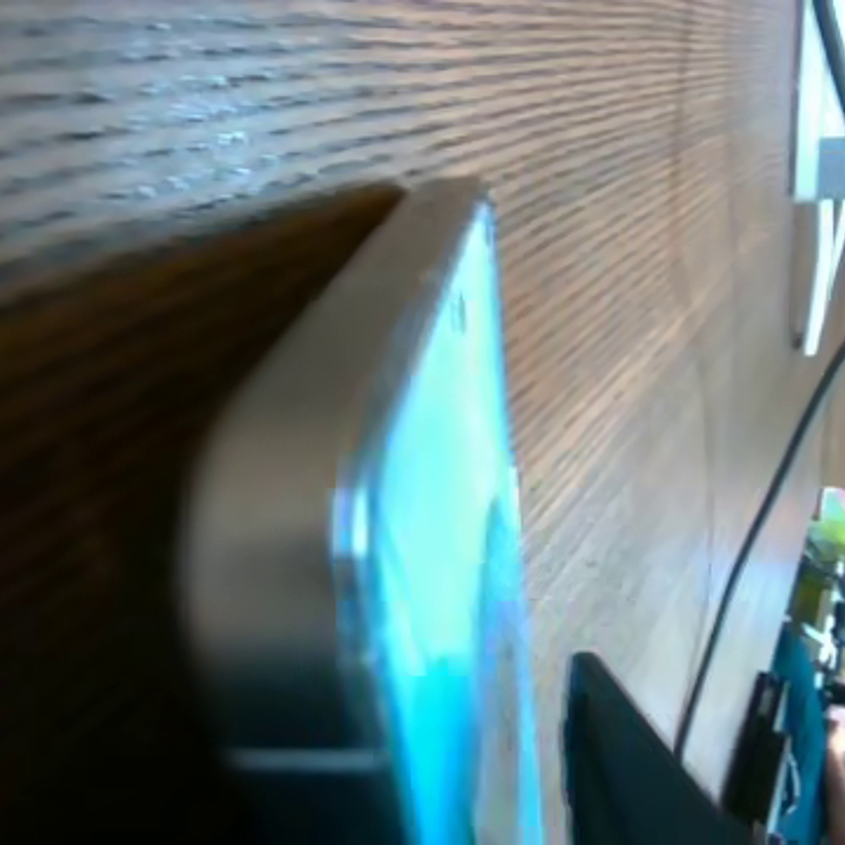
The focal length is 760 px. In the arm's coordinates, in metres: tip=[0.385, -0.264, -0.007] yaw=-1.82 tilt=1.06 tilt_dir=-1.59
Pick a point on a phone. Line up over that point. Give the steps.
Phone: pixel (428, 541)
Going straight down, the gripper lands at: (404, 666)
Gap right in the picture ≈ -0.031 m, after correcting for the viewing angle (in raw pixels, the point is right of the landing spot)
Gap up in the picture ≈ 0.036 m
Picture right, in the arm's axes = (cos(yaw), sin(yaw)) = (cos(-1.82), sin(-1.82)) = (-0.247, -0.969)
Picture up, in the arm's axes = (-sin(yaw), cos(yaw)) = (0.969, -0.247)
Move = gap right × picture right + gap up × picture up = -0.031 × (-0.247, -0.969) + 0.036 × (0.969, -0.247) = (0.043, 0.021) m
New position = tip + move = (0.385, -0.264) + (0.043, 0.021) = (0.428, -0.243) m
Length of the move = √(0.043² + 0.021²) = 0.048 m
Lined up to begin with (within 0.02 m)? 0.048 ≥ 0.02, so no
